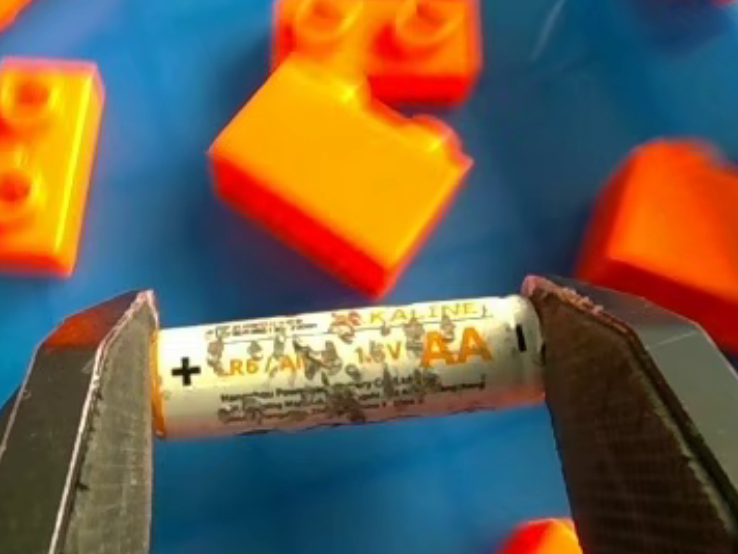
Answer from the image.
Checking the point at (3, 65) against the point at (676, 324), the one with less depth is the point at (676, 324).
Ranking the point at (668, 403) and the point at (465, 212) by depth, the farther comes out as the point at (465, 212).
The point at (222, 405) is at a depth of 100 mm.
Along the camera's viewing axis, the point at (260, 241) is 120 mm out.
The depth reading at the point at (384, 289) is 117 mm.
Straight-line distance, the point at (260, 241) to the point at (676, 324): 59 mm.
